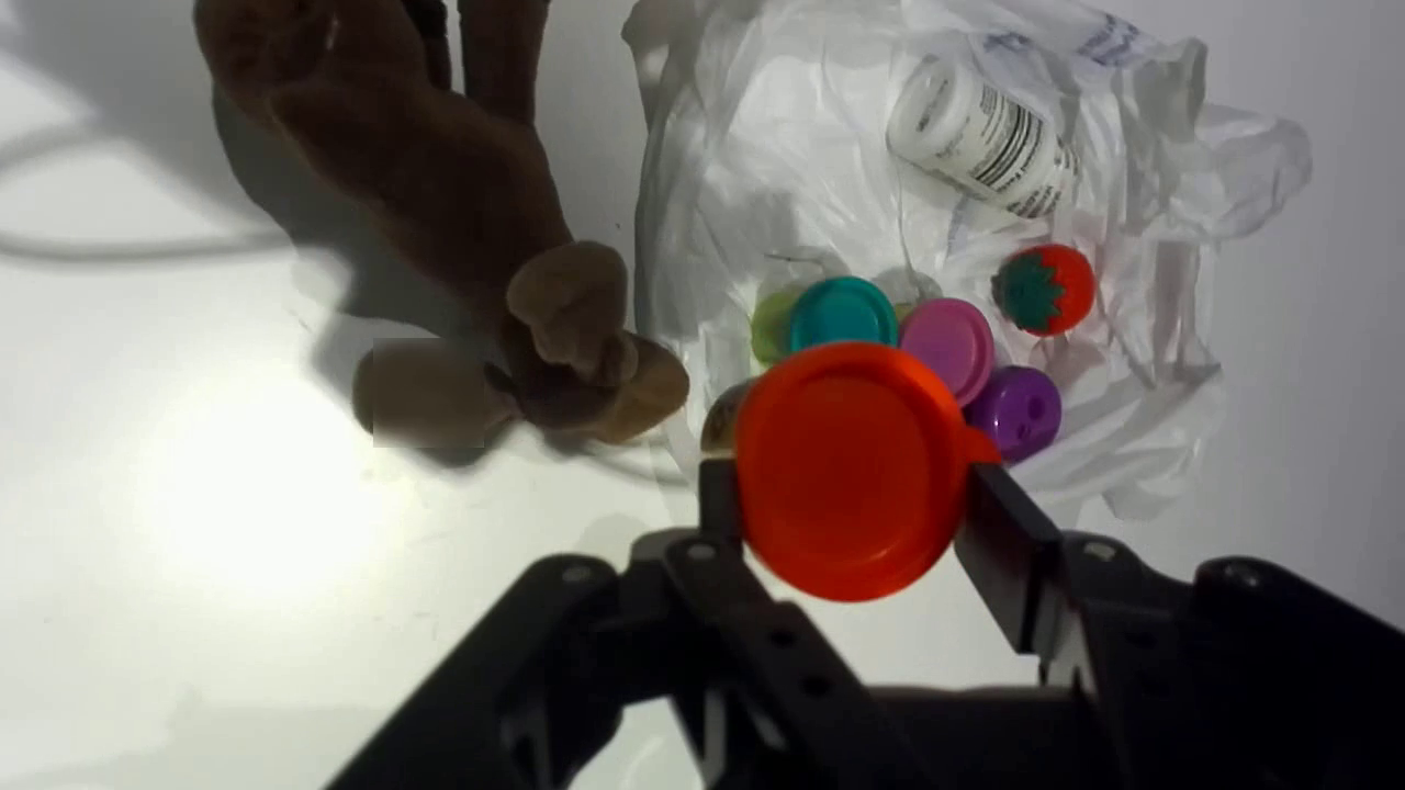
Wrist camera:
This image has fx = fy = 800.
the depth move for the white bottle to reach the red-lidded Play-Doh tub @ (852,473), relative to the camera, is closer
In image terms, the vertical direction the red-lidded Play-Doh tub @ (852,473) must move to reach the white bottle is up.
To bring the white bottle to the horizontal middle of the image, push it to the left.
